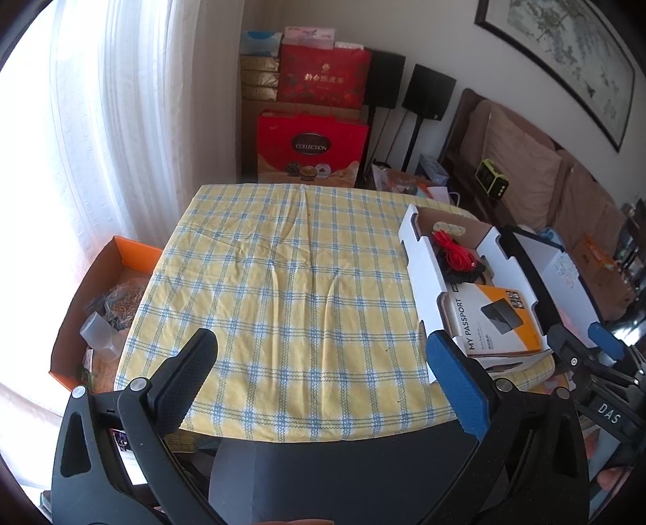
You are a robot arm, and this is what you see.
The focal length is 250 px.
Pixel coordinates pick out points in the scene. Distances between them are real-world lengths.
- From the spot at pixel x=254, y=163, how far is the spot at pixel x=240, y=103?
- 8.1 in
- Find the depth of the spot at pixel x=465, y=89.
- 33.2 in
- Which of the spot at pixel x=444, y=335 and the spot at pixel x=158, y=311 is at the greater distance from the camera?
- The spot at pixel x=158, y=311
